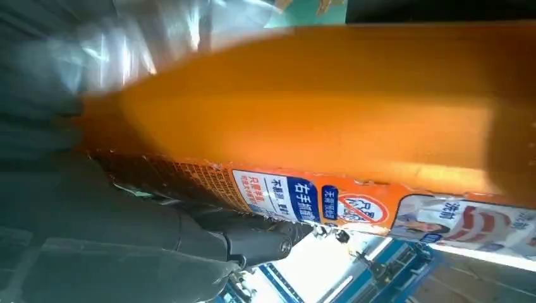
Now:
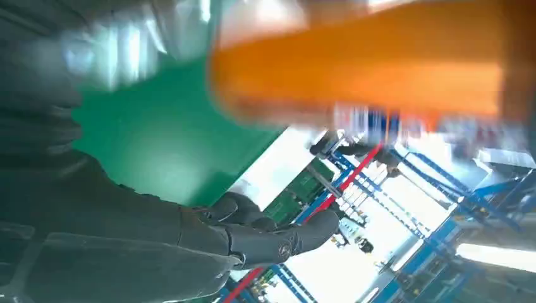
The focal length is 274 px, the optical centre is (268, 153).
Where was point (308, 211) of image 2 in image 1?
hidden
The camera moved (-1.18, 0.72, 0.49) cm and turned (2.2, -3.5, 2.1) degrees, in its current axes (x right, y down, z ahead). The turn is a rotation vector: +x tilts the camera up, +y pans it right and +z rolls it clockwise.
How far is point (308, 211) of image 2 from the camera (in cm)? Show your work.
Same point in image 1: hidden, so can't triangulate
Estimated depth ≈ 235.4 cm
